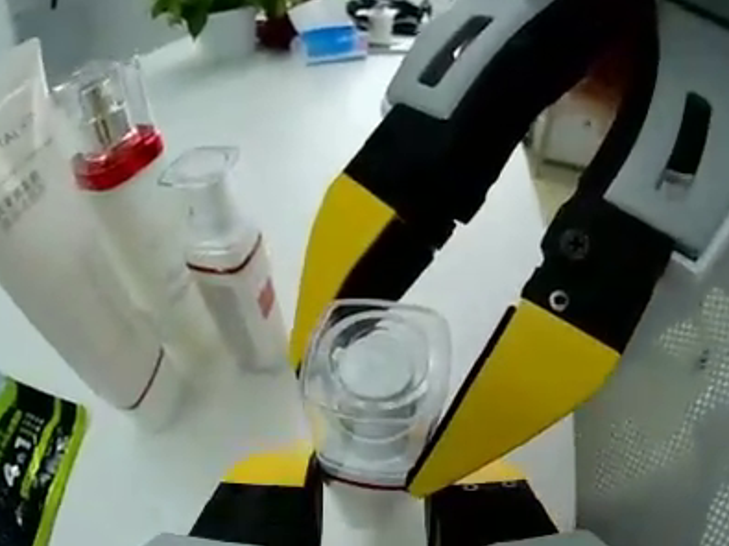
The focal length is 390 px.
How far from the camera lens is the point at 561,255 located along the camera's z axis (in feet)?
0.203

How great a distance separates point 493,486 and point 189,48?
4.400 ft

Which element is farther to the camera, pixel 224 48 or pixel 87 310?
pixel 224 48

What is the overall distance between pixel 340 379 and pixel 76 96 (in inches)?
5.40

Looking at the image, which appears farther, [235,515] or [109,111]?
[109,111]

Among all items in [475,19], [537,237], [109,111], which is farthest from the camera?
[537,237]

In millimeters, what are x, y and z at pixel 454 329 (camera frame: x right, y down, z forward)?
(54, 33, 226)

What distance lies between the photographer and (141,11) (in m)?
1.787

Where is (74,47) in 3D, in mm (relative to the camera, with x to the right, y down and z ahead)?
(-2085, -1650, 1871)

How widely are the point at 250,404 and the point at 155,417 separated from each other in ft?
0.167

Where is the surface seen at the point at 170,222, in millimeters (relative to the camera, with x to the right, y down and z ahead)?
(-85, -23, 155)

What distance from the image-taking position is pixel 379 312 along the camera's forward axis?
0.080 m

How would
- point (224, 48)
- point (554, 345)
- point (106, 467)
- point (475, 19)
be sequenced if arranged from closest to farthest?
1. point (554, 345)
2. point (475, 19)
3. point (106, 467)
4. point (224, 48)

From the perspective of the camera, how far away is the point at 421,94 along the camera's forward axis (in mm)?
83

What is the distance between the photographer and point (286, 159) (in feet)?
1.249

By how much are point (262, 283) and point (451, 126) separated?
0.365 ft

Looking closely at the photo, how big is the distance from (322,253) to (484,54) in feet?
0.199

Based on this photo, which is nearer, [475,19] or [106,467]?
[475,19]

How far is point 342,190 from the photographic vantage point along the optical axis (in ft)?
0.289

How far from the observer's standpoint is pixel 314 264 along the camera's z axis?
0.090 m

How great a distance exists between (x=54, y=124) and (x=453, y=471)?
0.516 feet

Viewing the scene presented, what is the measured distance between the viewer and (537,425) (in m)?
0.060

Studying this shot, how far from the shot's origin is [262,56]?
2.557 ft
